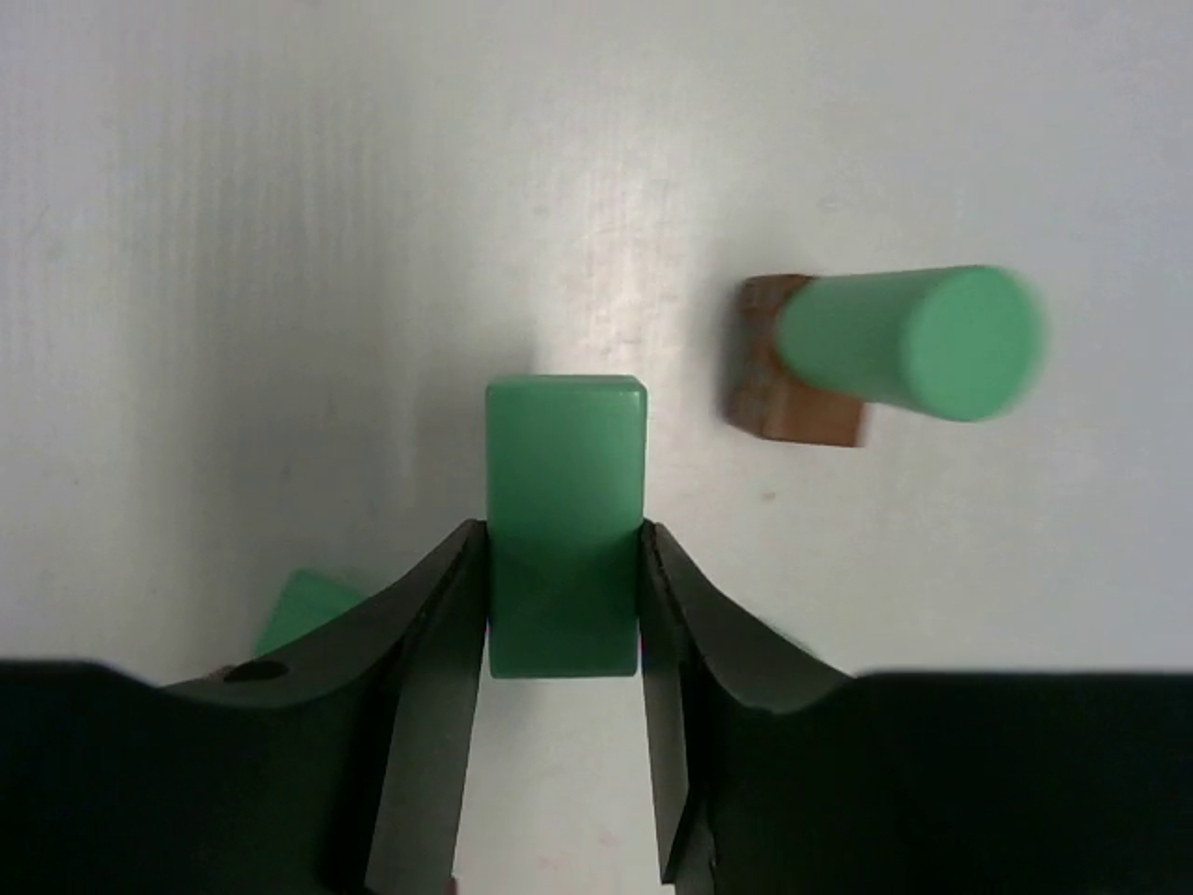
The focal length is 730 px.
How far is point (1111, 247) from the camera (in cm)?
23.6
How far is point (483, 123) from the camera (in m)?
0.199
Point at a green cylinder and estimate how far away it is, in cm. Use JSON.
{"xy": [942, 344], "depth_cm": 13.7}
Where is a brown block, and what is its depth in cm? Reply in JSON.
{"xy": [776, 405], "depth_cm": 19.8}
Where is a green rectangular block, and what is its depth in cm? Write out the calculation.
Position in the image: (565, 437)
Endpoints: (566, 377), (566, 675)
Size in the image = 675 - 377 = 298 px
Real size ≈ 5.9 cm
Depth = focal length * real size / size in the image = 730 * 5.9 / 298 = 14.5 cm
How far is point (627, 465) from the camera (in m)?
0.137
